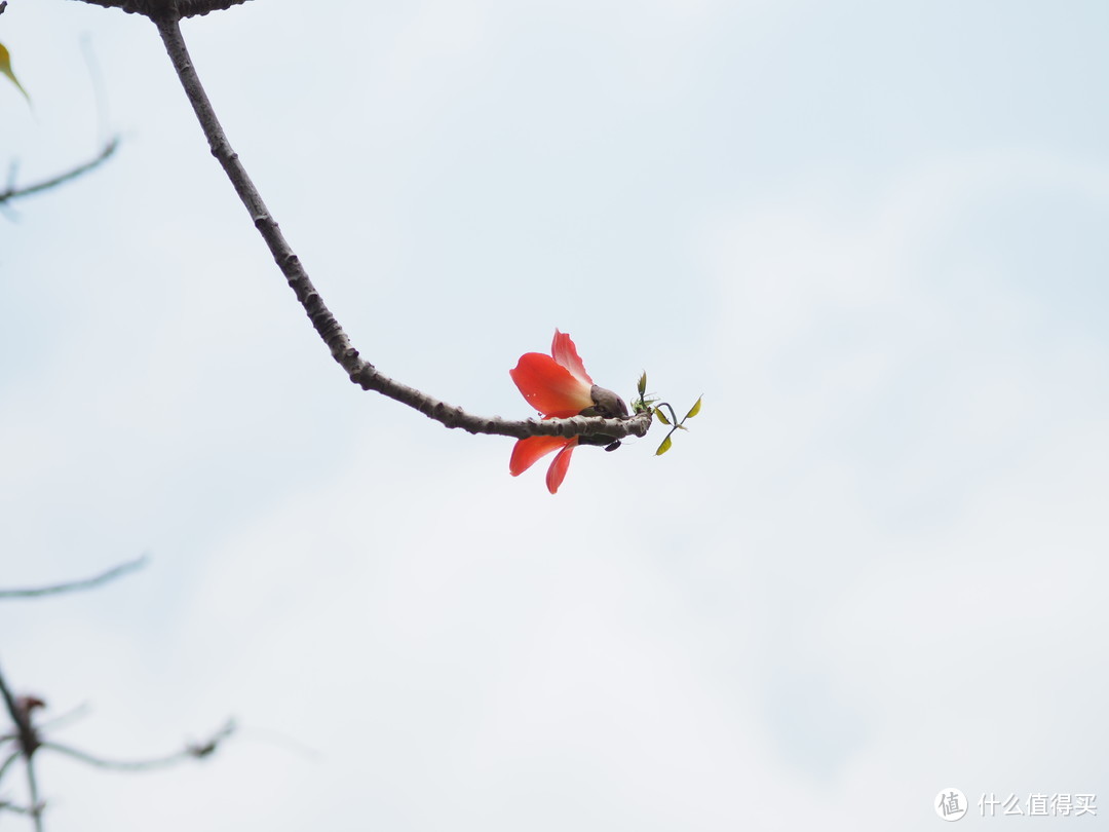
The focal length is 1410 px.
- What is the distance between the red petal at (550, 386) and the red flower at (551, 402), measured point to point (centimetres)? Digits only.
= 1.0
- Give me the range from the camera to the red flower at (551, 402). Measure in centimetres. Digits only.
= 90.1
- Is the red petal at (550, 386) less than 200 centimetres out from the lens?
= Yes.
